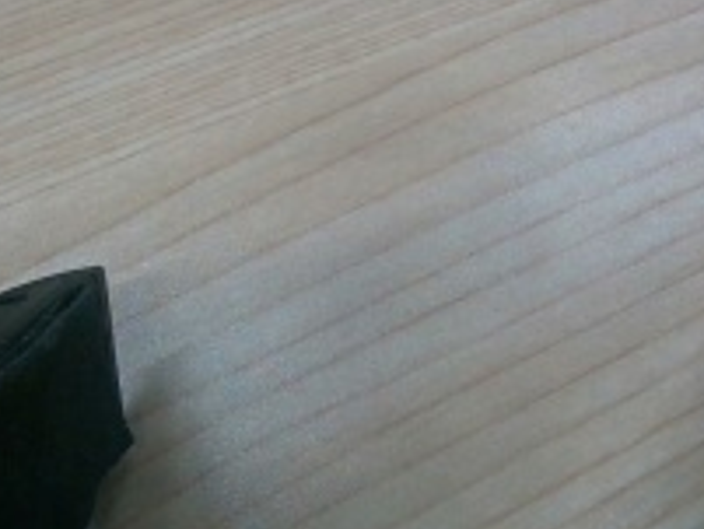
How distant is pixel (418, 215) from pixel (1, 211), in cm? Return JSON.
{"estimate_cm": 6.2}

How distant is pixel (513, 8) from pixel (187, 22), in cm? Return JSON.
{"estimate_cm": 5.6}

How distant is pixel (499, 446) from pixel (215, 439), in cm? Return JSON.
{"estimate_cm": 3.7}

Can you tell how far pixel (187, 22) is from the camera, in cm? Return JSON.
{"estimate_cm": 13.2}

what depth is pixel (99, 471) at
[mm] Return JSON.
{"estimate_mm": 84}

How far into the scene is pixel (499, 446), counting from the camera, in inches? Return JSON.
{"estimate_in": 3.8}

